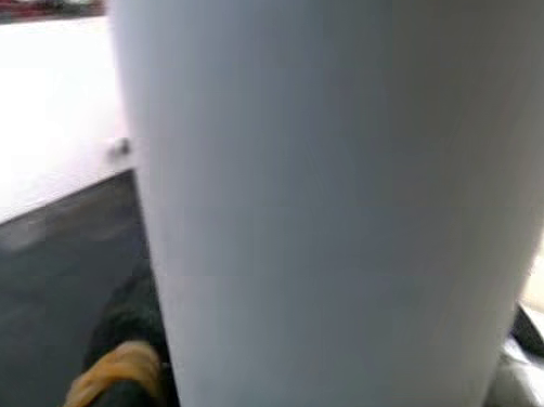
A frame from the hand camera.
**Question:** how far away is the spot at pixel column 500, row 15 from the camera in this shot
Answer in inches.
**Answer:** 1.5 in

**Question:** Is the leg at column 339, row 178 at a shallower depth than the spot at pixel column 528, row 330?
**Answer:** Yes

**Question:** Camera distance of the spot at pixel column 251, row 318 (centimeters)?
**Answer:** 5.5 cm

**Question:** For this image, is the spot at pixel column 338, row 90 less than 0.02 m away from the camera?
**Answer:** No

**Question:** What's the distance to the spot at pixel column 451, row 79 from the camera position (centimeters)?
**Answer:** 4.1 cm

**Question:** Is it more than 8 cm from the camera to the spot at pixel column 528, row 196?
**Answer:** No

